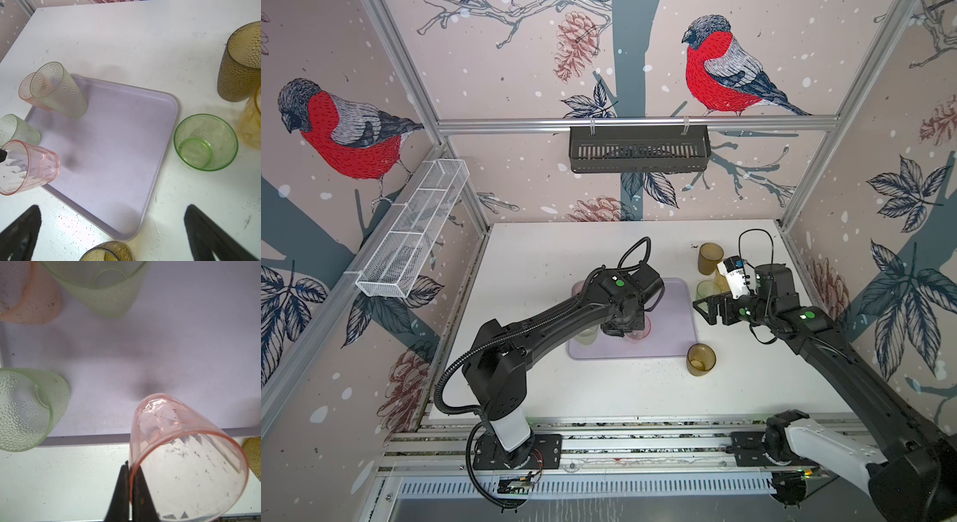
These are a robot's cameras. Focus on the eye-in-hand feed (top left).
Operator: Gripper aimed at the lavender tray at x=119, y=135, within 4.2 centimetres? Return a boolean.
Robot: false
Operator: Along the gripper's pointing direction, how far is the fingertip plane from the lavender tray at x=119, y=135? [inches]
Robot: 8.4
